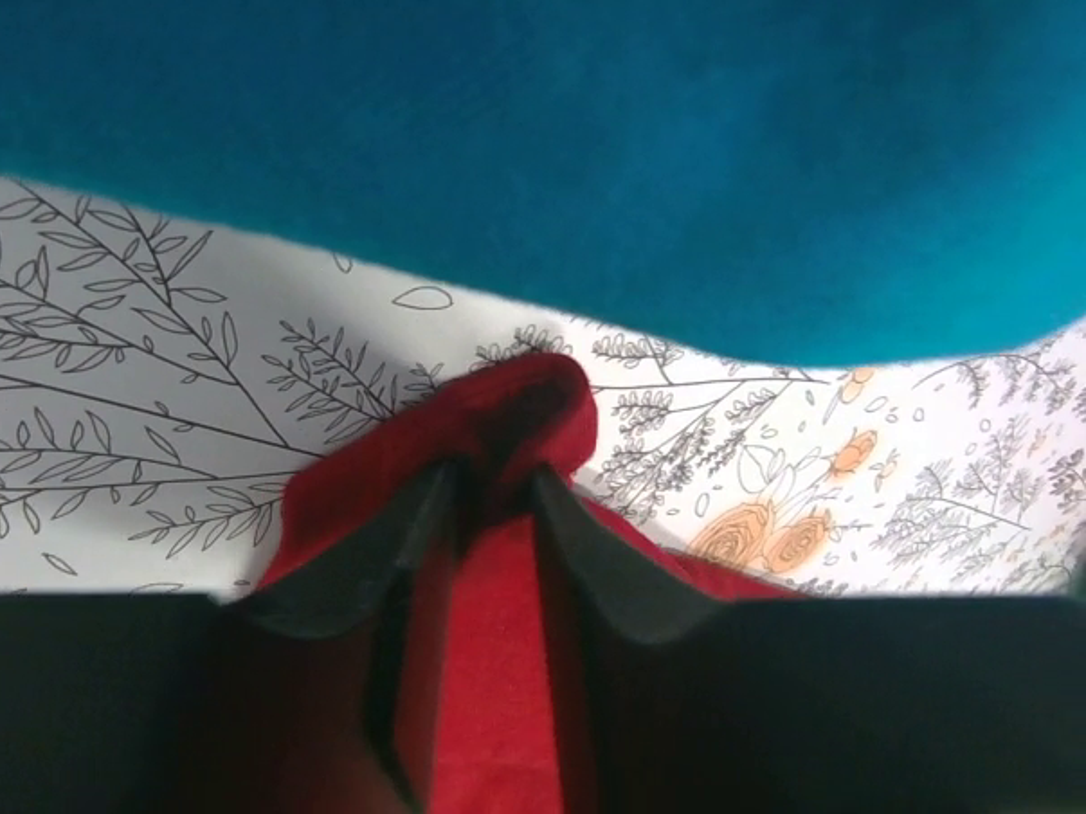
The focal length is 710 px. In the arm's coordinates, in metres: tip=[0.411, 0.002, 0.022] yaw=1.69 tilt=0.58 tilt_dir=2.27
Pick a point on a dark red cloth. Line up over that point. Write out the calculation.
Dark red cloth: pixel (519, 400)
Going straight down, the gripper lands at: (478, 461)
Offset right in the picture ≈ 0.009 m
Offset up in the picture ≈ 0.012 m
Picture right, in the arm's axes = (cos(yaw), sin(yaw)) = (cos(1.69), sin(1.69)) = (-0.119, 0.993)
Picture up, in the arm's axes = (-sin(yaw), cos(yaw)) = (-0.993, -0.119)
Move = offset right * picture right + offset up * picture up = 0.009 * (-0.119, 0.993) + 0.012 * (-0.993, -0.119) = (-0.013, 0.008) m
Target = tip + move = (0.411, 0.002) + (-0.013, 0.008) = (0.398, 0.010) m
Length of the move = sqrt((-0.013)^2 + 0.008^2) = 0.015 m
Already lined up (within 0.02 m)? 0.015 < 0.02, so yes
